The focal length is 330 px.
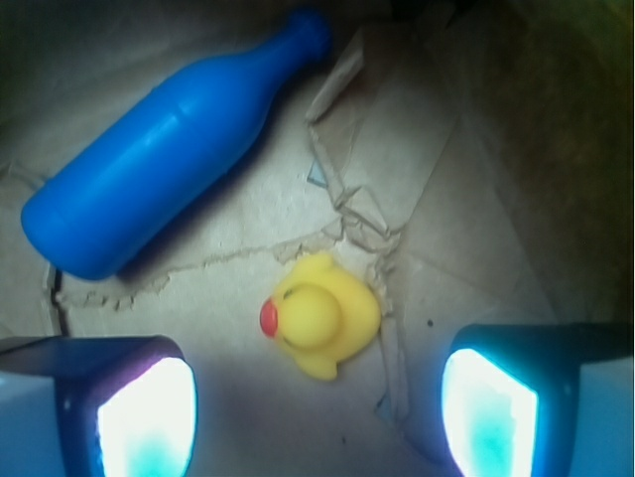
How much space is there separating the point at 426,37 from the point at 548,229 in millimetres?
77

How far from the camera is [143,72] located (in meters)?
0.120

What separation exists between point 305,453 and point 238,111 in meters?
0.108

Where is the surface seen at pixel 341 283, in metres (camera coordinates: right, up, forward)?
(0.012, -0.012, 0.099)

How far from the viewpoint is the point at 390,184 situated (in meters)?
0.111

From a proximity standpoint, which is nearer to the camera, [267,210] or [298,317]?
[298,317]

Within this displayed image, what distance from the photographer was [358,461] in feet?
0.319

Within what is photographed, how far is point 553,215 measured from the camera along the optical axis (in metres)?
0.100

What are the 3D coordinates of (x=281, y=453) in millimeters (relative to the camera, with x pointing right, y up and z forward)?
(-6, -66, 100)

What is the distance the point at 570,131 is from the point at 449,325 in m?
0.073

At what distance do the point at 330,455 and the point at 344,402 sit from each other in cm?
1.7

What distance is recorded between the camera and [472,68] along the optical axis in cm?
10.6

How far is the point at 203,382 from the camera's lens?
106 millimetres

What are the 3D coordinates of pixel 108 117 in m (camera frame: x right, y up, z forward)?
(-0.074, 0.048, 0.121)

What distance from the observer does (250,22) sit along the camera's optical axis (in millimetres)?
117

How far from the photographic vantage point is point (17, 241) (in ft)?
0.380

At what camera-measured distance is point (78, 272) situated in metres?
0.091

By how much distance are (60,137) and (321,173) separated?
0.103 metres

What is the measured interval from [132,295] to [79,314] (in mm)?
20
